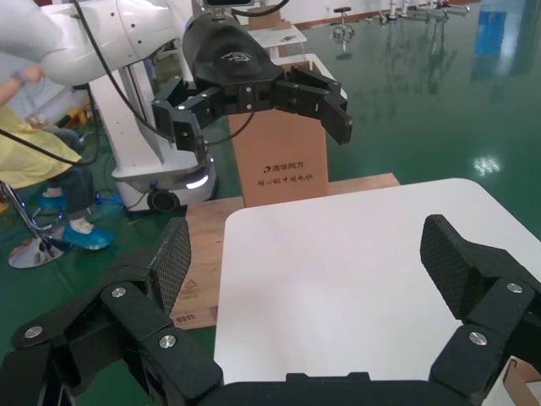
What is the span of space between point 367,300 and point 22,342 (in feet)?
1.949

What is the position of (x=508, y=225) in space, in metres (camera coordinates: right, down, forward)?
(0.480, 0.045, 0.718)

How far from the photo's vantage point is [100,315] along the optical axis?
0.100 metres

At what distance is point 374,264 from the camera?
0.690 metres

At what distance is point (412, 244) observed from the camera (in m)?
0.722

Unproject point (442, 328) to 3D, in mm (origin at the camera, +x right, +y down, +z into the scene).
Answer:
(267, 195, 556)

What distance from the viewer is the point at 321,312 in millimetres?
612

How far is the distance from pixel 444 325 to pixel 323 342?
0.191 meters

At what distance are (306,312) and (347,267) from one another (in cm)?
13.2

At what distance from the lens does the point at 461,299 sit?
0.377ft

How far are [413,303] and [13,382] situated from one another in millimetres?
616

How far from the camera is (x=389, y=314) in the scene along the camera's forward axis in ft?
1.938

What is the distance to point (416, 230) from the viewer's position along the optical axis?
2.487 feet

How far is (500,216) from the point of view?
0.746 meters

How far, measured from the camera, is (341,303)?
0.625 metres

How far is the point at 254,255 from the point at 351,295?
21.8cm

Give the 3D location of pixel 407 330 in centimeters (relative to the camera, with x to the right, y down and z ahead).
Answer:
(21.2, 19.8, 56.0)

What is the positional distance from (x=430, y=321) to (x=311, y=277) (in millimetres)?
218
